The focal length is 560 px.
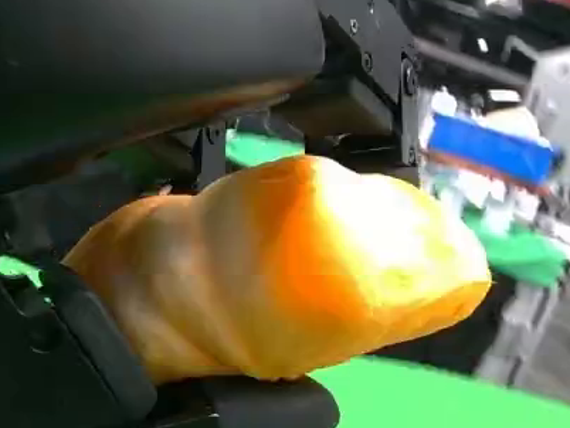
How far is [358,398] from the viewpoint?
1.272 feet

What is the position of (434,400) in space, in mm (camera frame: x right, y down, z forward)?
(115, 144, 417)

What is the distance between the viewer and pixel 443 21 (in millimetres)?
4864

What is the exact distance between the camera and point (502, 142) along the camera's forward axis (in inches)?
36.86

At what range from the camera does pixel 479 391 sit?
45.4 centimetres

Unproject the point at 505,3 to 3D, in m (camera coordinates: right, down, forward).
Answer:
(1.935, -1.858, 4.786)

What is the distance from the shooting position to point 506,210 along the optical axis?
0.947 meters

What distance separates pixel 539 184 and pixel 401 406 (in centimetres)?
67.4

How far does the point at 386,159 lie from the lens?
0.474ft

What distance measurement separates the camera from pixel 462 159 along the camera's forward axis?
3.179ft

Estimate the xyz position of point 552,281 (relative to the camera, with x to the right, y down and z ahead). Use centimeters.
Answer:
(41.5, 10.5, 83.1)

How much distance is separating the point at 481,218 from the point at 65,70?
960 millimetres

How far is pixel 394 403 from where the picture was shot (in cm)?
39.5

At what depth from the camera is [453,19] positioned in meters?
4.855
